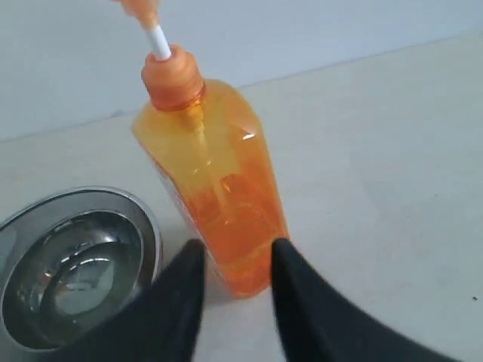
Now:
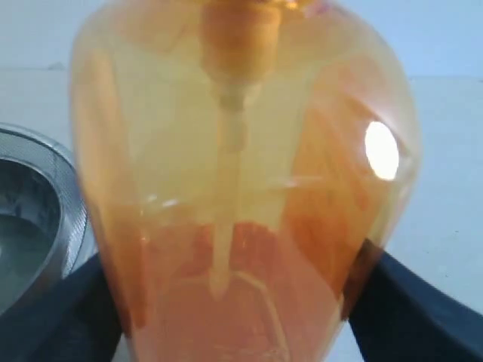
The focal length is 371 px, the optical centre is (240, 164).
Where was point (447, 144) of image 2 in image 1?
[435, 111]
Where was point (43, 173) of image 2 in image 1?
[126, 215]
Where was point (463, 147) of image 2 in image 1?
[450, 111]
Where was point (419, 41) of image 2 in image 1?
[407, 14]
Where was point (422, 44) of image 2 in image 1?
[410, 17]
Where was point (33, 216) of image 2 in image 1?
[127, 240]
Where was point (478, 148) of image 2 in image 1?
[464, 109]
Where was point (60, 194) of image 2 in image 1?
[138, 228]
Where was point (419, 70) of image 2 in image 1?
[415, 38]
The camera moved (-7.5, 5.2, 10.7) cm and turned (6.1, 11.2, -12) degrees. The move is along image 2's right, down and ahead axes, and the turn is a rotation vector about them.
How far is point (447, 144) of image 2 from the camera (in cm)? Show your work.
In image 1: (435, 111)
Lens distortion: small
With the camera's turn undone = (435, 111) rotated by (-6.1, -11.2, 12) degrees = (352, 184)
Disparity in x = 352 - 447 = -95 px
Pixels from centre = 352 - 240 = 112 px
Depth = (focal length * move right - pixels from centre * move ahead) / disparity = (371 * (-7.5) - 112 * 10.7) / (-95) = (-2782.5 - 1198.4) / (-95) = -3980.9 / (-95) = 41.9 cm
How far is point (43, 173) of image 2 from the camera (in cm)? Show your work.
In image 1: (126, 215)
Lens distortion: small
With the camera's turn undone = (126, 215) rotated by (-6.1, -11.2, 12) degrees = (24, 226)
Disparity in y = 226 - 173 = 53 px
Pixels from centre = 226 - 164 = 62 px
Depth = (focal length * move down - pixels from centre * move ahead) / disparity = (371 * 5.2 - 62 * 10.7) / 53 = (1929.2 - 663.4) / 53 = 1265.8 / 53 = 23.9 cm
